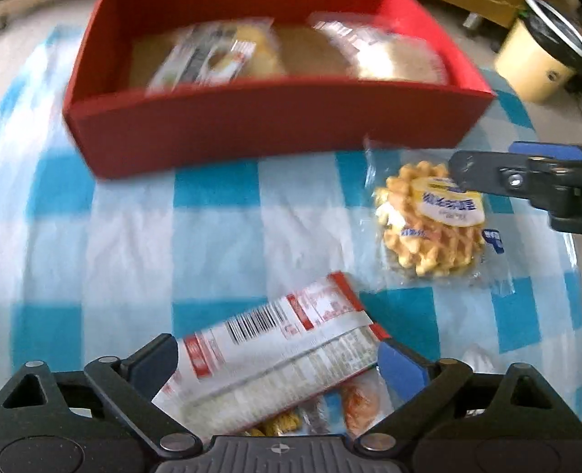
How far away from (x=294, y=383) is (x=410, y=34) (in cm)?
31.7

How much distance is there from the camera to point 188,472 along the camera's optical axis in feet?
0.15

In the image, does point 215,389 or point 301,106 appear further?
point 301,106

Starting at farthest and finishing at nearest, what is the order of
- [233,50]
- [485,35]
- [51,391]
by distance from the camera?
[485,35]
[233,50]
[51,391]

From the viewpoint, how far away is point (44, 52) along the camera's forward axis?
24.9 cm

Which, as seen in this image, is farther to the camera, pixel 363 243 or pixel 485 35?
pixel 485 35

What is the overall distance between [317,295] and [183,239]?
0.278 ft

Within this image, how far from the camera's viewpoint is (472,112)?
0.721 ft

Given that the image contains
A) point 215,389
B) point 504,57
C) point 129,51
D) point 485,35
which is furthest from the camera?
point 485,35

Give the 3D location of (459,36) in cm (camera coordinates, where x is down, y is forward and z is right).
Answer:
(-64.5, 85.0, 53.5)

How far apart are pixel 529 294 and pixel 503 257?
0.136ft

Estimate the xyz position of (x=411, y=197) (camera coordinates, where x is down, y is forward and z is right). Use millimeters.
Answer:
(-26, 205, 76)

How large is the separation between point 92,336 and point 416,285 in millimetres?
202

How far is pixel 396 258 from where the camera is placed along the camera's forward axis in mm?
215

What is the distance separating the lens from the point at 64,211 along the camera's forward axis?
0.19 m

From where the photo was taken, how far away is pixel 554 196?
0.09m

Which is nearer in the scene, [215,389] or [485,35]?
[215,389]

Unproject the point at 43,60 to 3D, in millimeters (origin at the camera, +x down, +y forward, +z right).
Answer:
(-187, 243, -246)

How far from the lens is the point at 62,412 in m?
0.06

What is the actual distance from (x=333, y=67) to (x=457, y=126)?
0.394ft

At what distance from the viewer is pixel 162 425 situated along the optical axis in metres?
0.06

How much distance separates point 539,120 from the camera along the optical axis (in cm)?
77.8

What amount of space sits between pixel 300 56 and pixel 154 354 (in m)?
0.27
